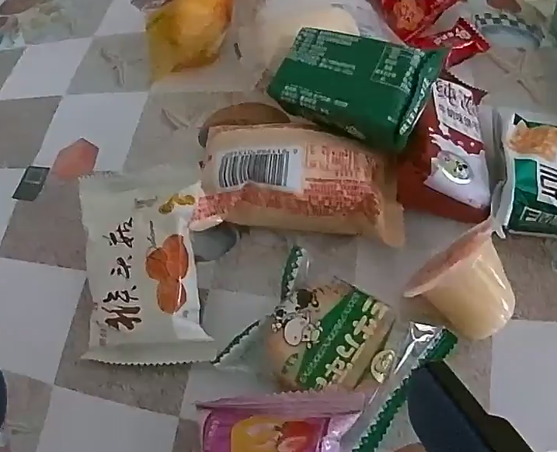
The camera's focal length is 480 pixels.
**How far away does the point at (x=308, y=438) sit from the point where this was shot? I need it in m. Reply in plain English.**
The distance between the lens and the point at (x=308, y=438) is 0.153 m.

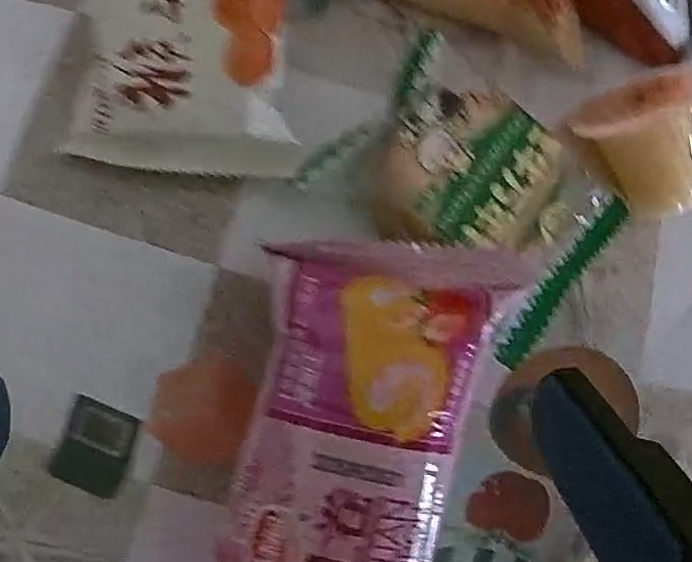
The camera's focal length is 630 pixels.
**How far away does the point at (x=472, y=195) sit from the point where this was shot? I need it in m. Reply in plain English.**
The distance between the lens and the point at (x=472, y=195) is 0.158 m.

